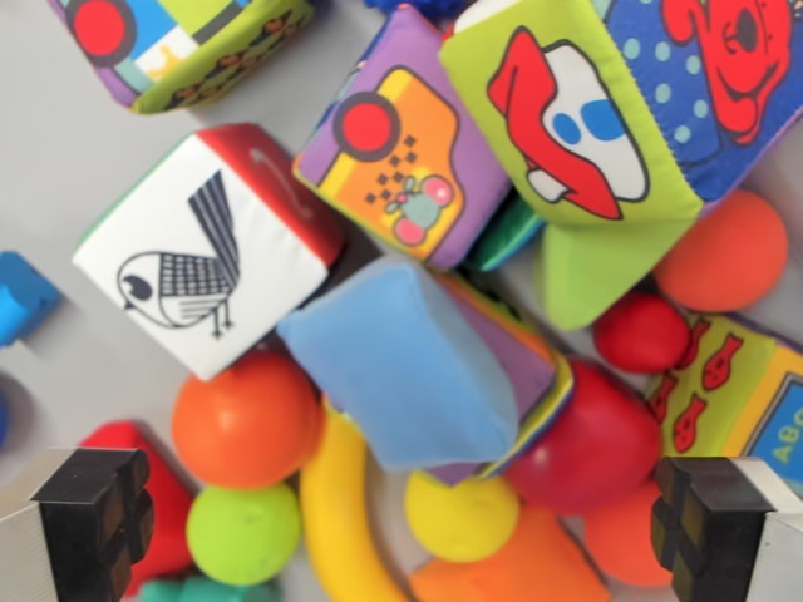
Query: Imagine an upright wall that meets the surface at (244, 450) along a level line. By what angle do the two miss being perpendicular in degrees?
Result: about 14 deg
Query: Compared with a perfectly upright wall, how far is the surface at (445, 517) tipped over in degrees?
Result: about 76 deg
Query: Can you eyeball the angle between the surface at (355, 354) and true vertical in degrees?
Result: about 43 deg
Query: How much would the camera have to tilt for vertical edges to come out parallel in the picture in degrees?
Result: about 74 deg
